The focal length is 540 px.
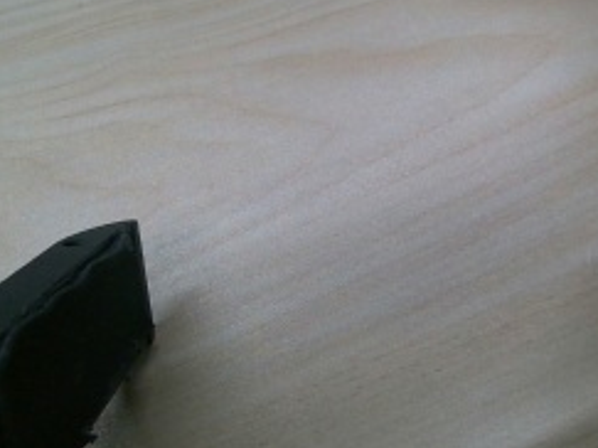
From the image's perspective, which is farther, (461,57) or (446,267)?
(461,57)

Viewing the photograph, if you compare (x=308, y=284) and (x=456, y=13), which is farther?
(x=456, y=13)

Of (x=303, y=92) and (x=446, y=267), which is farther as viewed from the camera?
(x=303, y=92)

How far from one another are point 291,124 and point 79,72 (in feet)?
0.173

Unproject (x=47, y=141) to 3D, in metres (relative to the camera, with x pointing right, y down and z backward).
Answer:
(-0.054, -0.018, -0.123)

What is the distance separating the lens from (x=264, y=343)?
0.099 metres

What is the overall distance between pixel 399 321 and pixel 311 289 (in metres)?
0.018

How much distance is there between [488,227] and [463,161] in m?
0.016

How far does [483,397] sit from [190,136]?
0.080m

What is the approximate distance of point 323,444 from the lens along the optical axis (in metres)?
0.090

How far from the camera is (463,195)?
106 mm

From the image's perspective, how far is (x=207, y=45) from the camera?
13.0 centimetres

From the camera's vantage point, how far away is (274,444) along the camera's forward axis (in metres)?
0.091

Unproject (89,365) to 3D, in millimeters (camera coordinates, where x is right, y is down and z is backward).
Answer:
(-27, 19, -74)

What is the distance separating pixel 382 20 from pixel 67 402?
0.342 feet

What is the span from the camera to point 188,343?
0.329ft

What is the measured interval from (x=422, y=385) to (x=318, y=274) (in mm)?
28

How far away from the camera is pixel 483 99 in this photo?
115mm

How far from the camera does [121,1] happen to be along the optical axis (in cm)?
13.9

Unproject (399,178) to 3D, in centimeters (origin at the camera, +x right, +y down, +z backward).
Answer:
(2.1, -0.9, -10.9)

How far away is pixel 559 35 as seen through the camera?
121mm
